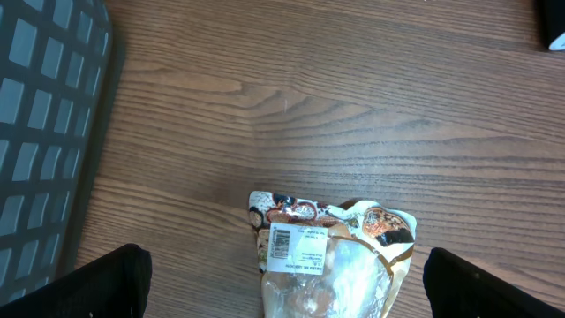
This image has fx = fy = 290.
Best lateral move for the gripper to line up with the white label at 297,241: right.
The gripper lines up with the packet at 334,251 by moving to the right.
